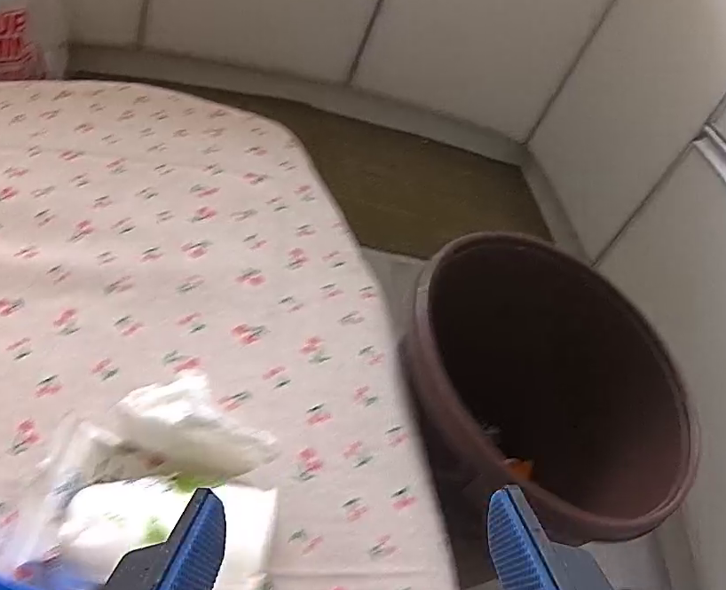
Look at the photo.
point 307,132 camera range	987 mm.
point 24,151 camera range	364 mm.
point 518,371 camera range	519 mm.
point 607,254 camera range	819 mm.
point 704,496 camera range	543 mm.
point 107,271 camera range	314 mm.
